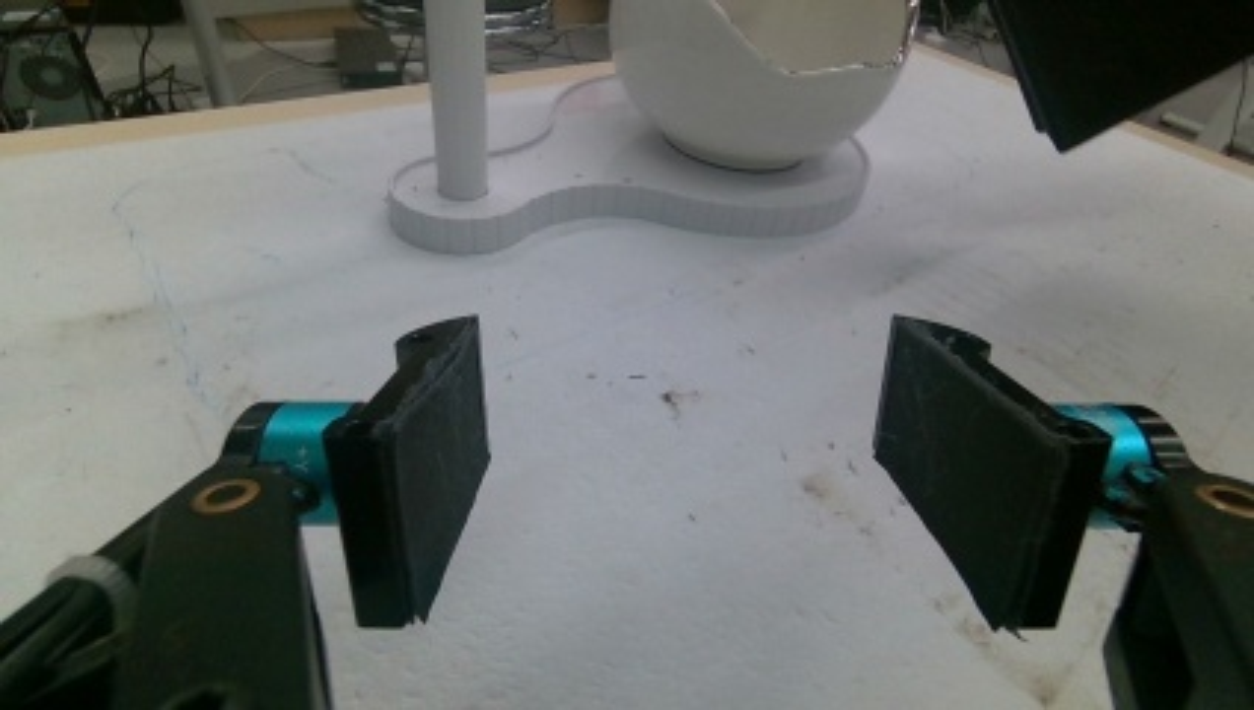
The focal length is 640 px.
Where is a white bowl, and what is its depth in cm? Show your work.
Location: (758, 78)
Edges: (625, 85), (891, 85)
Size in the image = 891 − 625 = 266 px
True size ≈ 11.6 cm
Distance from the camera = focal length × true size / size in the image = 640 × 11.6 / 266 = 27.9 cm
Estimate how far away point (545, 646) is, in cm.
14.4
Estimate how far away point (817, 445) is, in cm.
19.9
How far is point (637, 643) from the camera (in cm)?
14.7
